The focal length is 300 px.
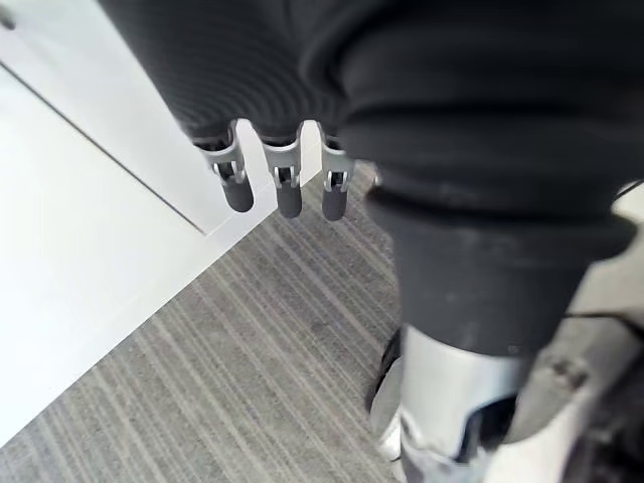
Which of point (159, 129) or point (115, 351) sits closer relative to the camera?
point (159, 129)

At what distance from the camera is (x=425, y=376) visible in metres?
0.09

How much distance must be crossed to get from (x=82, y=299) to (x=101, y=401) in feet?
0.86

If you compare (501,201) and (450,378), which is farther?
(450,378)

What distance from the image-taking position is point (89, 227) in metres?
0.38

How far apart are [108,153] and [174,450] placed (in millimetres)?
525

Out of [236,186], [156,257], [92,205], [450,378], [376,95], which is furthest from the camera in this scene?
[156,257]

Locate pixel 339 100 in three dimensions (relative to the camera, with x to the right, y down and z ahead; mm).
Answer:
(2, -35, 70)

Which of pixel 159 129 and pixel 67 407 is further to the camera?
pixel 67 407

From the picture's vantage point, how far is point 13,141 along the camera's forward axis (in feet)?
0.87

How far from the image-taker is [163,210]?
455 mm

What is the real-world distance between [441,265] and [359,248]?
551 mm

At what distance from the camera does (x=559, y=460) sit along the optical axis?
0.18 meters

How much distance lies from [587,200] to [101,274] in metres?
0.56

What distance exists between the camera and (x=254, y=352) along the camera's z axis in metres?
0.59

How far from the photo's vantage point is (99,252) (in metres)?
0.42

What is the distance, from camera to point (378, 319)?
0.58 m

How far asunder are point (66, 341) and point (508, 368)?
65.9cm

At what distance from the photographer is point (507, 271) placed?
0.07 meters

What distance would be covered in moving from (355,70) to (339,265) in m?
0.56

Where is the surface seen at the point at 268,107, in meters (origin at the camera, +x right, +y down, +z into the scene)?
(-0.016, -0.037, 0.080)

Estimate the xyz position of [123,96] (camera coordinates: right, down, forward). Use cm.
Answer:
(-20.4, -15.2, 30.0)

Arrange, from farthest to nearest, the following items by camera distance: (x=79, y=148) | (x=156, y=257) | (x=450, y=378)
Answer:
1. (x=156, y=257)
2. (x=79, y=148)
3. (x=450, y=378)
